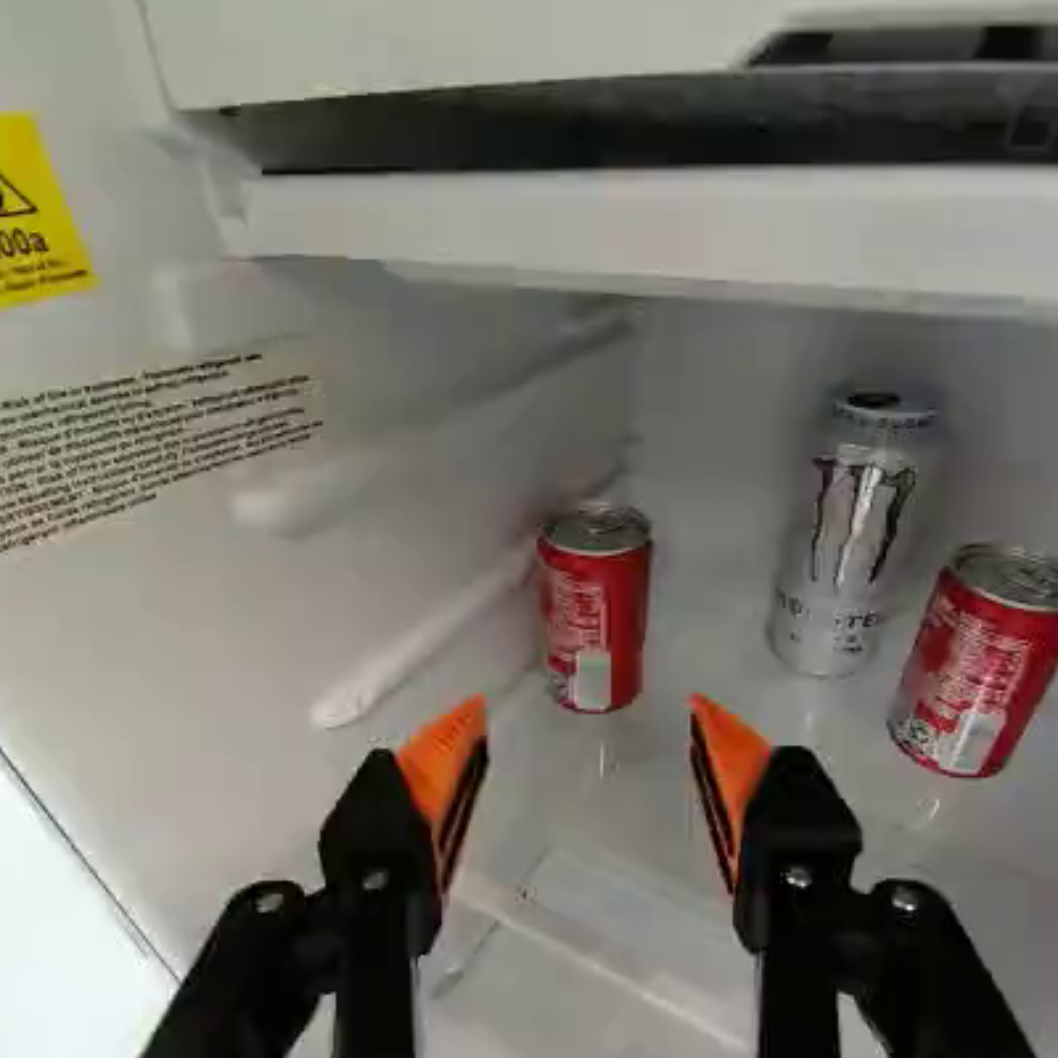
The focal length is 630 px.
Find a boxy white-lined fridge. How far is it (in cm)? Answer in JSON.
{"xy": [85, 670], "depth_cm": 16.0}
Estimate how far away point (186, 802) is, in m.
0.20
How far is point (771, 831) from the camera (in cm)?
12.6
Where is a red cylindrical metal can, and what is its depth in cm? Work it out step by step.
Location: (591, 617)
Edge pixels: (584, 713), (598, 504)
Span in pixels = √((598 - 584)² + (713 - 504)²) = 209 px
Actual span ≈ 11.0 cm
Distance from the camera = focal length · actual span / span in pixels = 630 · 11.0 / 209 = 33.2 cm
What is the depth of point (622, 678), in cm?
33.4
